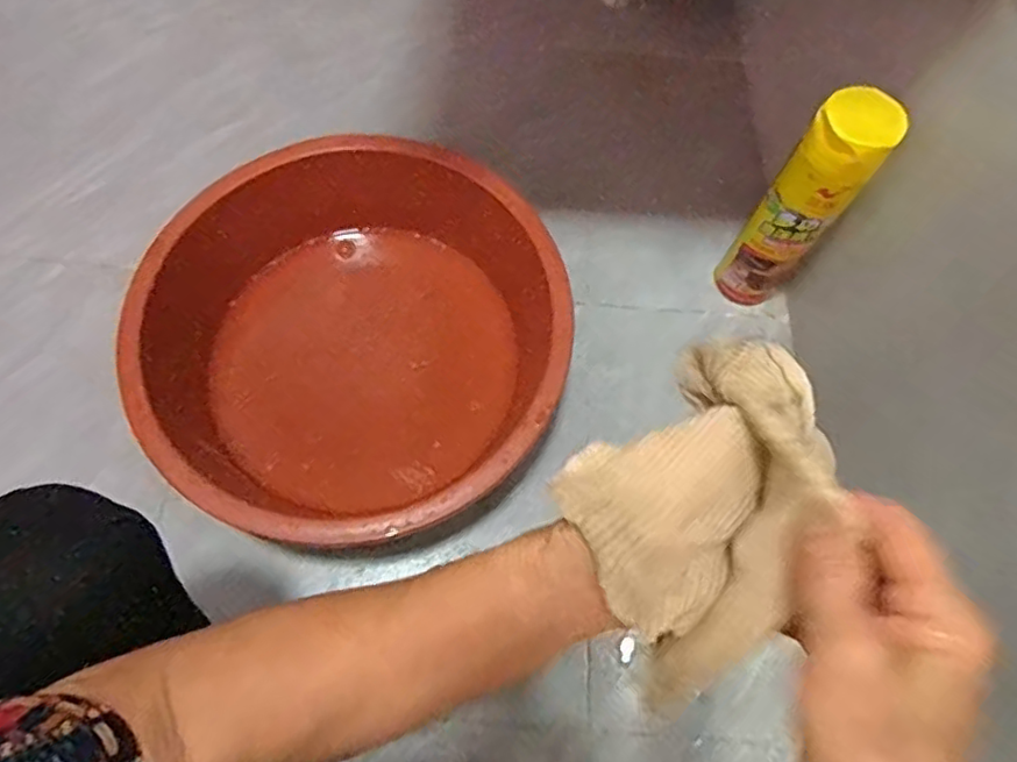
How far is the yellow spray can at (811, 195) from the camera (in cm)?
64.3
